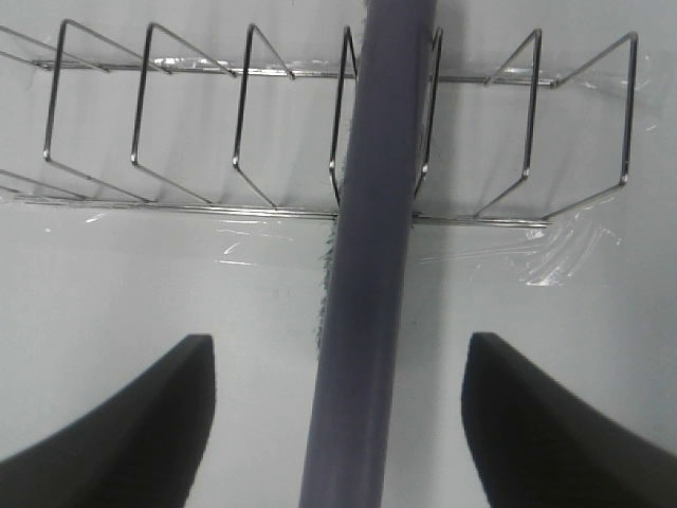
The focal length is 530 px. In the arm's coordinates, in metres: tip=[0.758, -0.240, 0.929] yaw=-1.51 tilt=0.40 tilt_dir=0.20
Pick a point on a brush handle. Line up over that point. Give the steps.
Brush handle: pixel (369, 275)
Going straight down, the gripper lands at: (346, 323)
Error right in the picture ≈ 0.009 m
Error up in the picture ≈ 0.018 m
Picture right, in the arm's axes = (cos(yaw), sin(yaw)) = (cos(-1.51), sin(-1.51)) = (0.061, -0.998)
Picture up, in the arm's axes = (-sin(yaw), cos(yaw)) = (0.998, 0.061)
Move = error right × picture right + error up × picture up = 0.009 × (0.061, -0.998) + 0.018 × (0.998, 0.061) = (0.019, -0.008) m
Target = tip + move = (0.758, -0.240) + (0.019, -0.008) = (0.777, -0.248) m
Length of the move = √(0.019² + (-0.008)²) = 0.021 m
Lined up already (within 0.02 m)? 0.021 ≥ 0.02, so no
